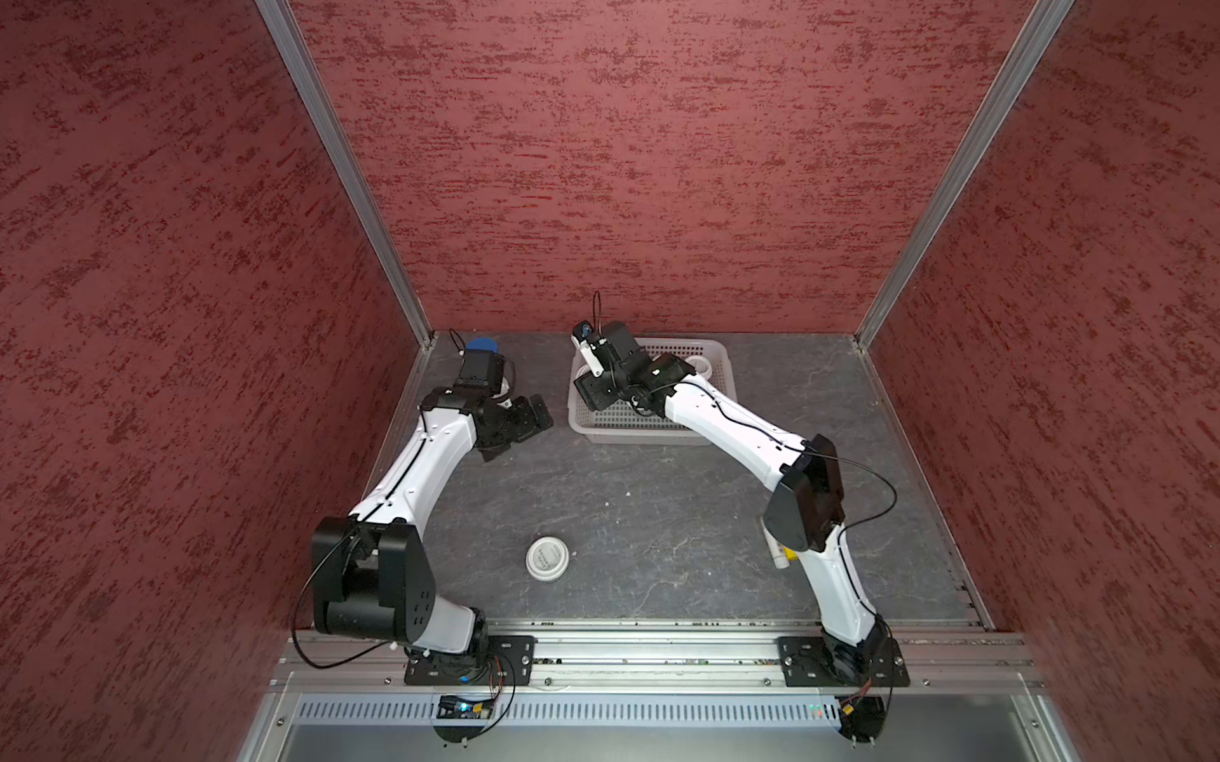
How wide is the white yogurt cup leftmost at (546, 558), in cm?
7.6
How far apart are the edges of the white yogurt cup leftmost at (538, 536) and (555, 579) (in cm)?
7.6
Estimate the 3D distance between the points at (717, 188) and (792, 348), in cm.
48.7
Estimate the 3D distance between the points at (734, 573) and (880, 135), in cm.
86.8
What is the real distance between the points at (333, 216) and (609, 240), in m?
0.551
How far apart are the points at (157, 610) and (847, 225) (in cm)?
131.4
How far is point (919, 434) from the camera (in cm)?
105.6
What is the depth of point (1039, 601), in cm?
74.8
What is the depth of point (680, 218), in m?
1.004
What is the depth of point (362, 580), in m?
0.458
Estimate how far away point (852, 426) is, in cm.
106.1
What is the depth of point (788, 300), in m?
1.188
